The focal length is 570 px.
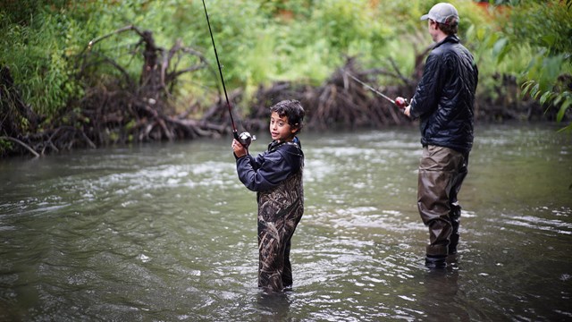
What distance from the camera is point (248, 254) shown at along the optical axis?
4.84 m

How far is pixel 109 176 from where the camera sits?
846 centimetres

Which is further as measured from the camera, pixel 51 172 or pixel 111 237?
pixel 51 172

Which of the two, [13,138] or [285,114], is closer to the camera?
[285,114]

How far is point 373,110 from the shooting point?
16.8 meters

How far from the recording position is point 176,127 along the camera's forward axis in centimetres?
1358

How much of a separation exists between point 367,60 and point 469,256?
13754 mm

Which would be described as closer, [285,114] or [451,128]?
[285,114]

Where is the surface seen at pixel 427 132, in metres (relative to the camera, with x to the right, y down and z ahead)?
(1.10, -0.22, 4.44)

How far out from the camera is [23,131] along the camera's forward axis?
992 centimetres

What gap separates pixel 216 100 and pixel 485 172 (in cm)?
782

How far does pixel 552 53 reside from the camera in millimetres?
2877

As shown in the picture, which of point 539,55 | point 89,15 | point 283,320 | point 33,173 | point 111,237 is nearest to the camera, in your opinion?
point 539,55

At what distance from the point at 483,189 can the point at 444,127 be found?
3.46m

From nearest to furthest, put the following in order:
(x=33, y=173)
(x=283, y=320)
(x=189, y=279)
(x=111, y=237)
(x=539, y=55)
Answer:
(x=539, y=55) → (x=283, y=320) → (x=189, y=279) → (x=111, y=237) → (x=33, y=173)

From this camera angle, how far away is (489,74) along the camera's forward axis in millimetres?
16797

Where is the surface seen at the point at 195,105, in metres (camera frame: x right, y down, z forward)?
(-2.29, -1.41, 14.43)

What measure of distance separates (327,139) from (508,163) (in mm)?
5172

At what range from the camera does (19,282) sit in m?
3.98

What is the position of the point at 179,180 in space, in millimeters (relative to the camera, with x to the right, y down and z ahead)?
(-1564, 281, 8383)

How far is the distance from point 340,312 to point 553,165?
687 cm

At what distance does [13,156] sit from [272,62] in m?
8.62

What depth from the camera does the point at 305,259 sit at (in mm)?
4680
